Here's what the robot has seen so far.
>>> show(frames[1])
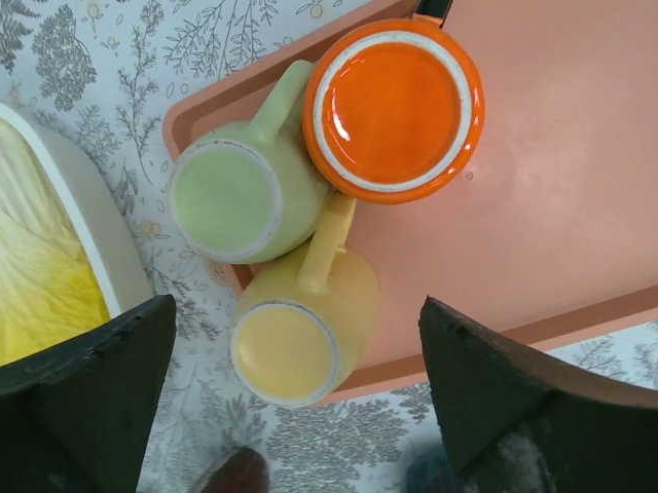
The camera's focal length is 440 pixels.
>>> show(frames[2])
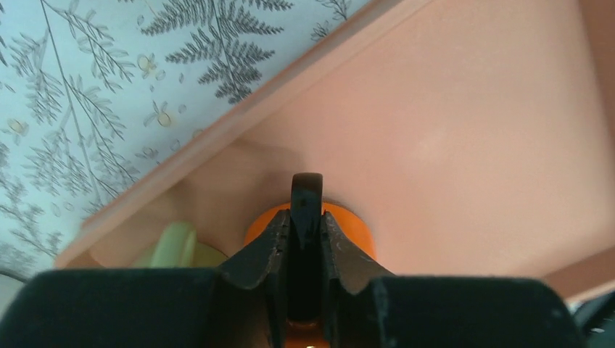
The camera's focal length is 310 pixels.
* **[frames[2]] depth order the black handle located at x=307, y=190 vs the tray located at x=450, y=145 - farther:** The tray.
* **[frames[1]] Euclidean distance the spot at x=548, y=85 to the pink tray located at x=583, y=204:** 7 centimeters.
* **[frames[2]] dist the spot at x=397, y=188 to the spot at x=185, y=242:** 13 centimeters.
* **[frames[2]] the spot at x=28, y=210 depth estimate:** 23 centimeters.
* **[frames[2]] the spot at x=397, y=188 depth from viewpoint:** 20 centimeters.
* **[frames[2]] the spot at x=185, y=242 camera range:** 17 centimeters.
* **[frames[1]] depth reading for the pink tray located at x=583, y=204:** 28 centimeters.
